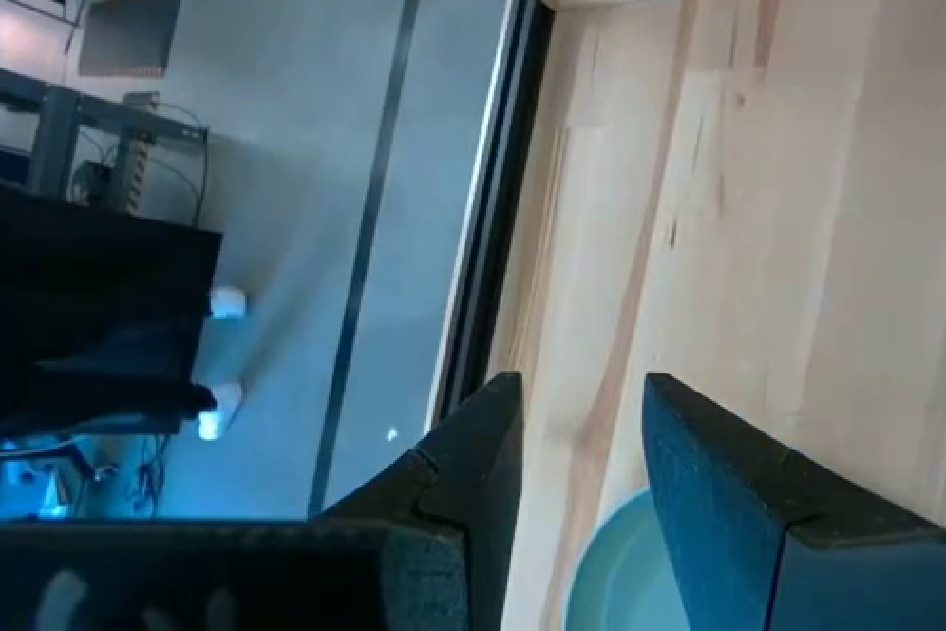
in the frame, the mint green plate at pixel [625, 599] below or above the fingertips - below
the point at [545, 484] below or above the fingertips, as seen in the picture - below
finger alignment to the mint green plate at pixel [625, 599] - 3.5 cm right / 19.3 cm down
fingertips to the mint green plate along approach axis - 13.9 cm
